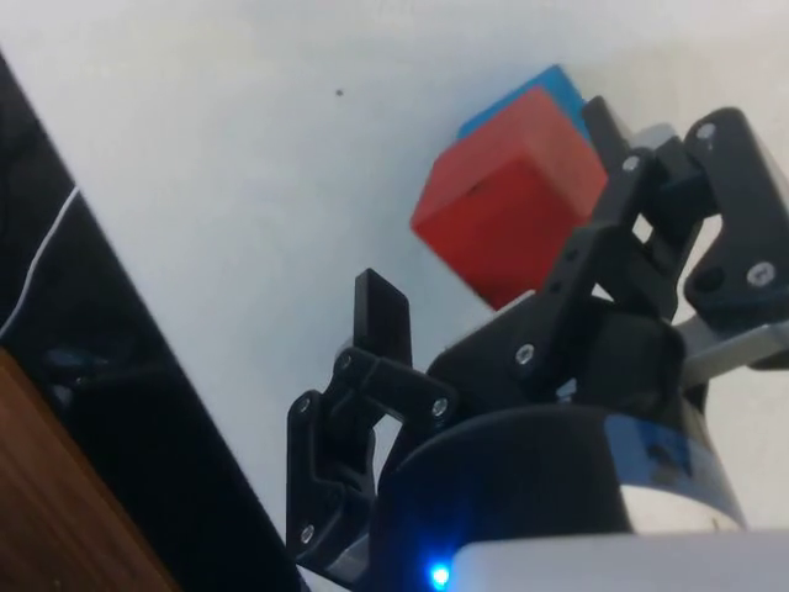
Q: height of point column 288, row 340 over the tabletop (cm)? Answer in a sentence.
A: It's 0.0 centimetres up.
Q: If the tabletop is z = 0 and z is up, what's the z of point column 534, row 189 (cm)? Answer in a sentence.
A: Its height is 10.6 centimetres.
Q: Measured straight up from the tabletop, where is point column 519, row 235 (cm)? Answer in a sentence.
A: Its height is 10.4 centimetres.
